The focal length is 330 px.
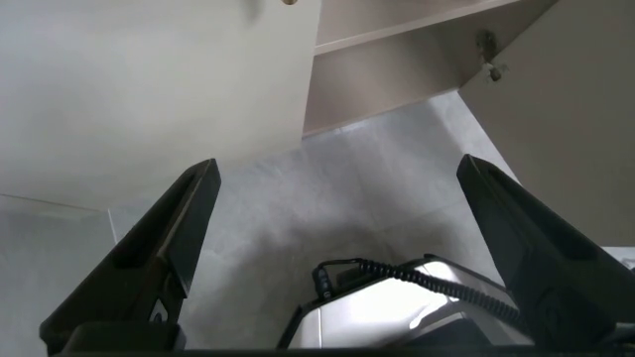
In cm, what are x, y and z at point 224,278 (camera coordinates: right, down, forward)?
(-18.2, 18.9, 64.5)

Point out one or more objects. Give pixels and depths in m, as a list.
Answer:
- pale grey floor (377, 149): 0.731 m

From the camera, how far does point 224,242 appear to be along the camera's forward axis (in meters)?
0.655

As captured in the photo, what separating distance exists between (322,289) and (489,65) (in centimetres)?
47.3

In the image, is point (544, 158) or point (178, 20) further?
point (544, 158)

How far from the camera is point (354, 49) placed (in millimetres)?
639

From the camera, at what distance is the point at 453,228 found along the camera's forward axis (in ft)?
2.376

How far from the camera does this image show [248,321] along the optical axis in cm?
64.1

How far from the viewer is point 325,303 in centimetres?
46.1

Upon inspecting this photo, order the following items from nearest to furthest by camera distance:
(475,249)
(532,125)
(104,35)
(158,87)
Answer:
(104,35) < (158,87) < (532,125) < (475,249)

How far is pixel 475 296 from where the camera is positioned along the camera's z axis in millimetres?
471

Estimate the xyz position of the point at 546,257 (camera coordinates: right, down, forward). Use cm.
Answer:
(5.8, 1.9, 8.1)

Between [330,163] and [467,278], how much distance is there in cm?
35.5

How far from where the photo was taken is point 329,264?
0.527 metres

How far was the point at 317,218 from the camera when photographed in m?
0.689

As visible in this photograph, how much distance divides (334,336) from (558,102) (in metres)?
0.488

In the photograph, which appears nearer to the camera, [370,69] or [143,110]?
[143,110]

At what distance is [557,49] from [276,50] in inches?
16.55
